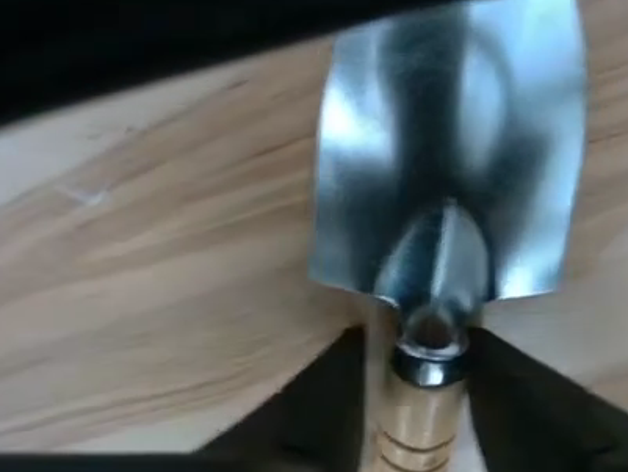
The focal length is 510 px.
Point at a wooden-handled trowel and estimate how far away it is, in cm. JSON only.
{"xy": [451, 141], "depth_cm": 8.9}
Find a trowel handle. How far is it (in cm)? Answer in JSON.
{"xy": [420, 410], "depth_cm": 9.7}
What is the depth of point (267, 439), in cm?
6.1
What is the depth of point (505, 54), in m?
0.084
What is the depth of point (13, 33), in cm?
8.1
